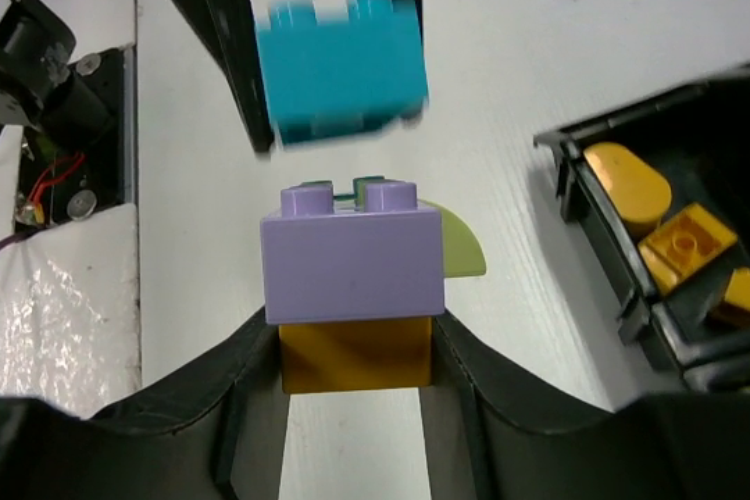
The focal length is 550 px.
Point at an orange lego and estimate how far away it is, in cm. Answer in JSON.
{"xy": [690, 238], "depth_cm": 33.2}
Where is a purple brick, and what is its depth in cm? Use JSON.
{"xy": [339, 261], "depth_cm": 9.6}
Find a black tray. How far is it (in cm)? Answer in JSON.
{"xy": [722, 136], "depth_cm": 35.1}
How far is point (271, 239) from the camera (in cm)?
9.7
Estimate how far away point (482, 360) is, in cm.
9.7
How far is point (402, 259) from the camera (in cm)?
9.6
